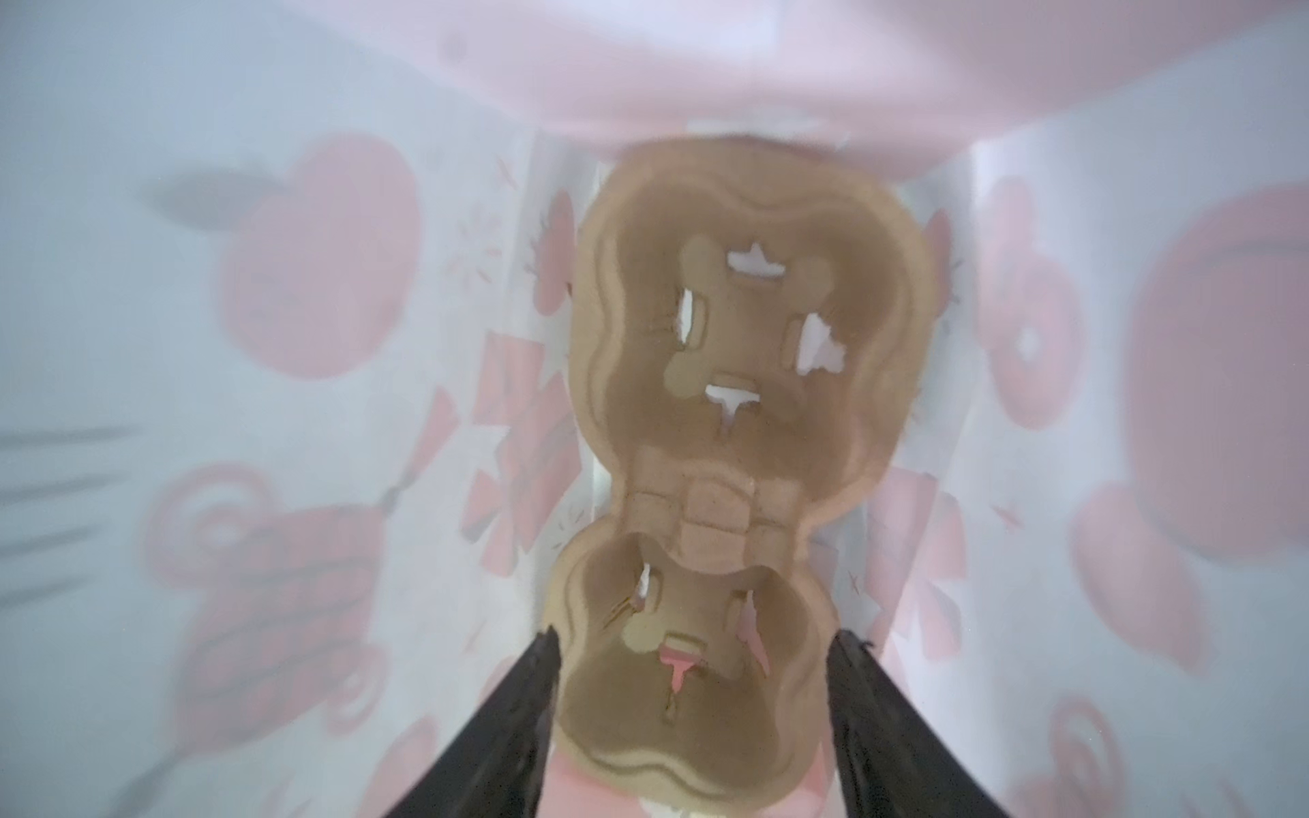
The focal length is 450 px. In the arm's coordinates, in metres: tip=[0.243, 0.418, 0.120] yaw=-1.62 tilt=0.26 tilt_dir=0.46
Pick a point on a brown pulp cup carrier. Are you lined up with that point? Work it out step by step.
Brown pulp cup carrier: at (725, 489)
Going straight down, the gripper lands at: (706, 527)
Offset right in the picture ~ 0.005 m
Offset up in the picture ~ 0.011 m
Picture right, in the arm's axes = (cos(yaw), sin(yaw)) = (cos(-1.62), sin(-1.62)) = (-0.049, -0.999)
Picture up, in the arm's axes = (-sin(yaw), cos(yaw)) = (0.999, -0.049)
Move = offset right * picture right + offset up * picture up = 0.005 * (-0.049, -0.999) + 0.011 * (0.999, -0.049) = (0.011, -0.006) m
Goal = tip + move = (0.243, 0.418) + (0.011, -0.006) = (0.254, 0.412) m
Distance to move = sqrt(0.011**2 + (-0.006)**2) = 0.013 m
Lined up (within 0.02 m)? 0.013 < 0.02, so yes
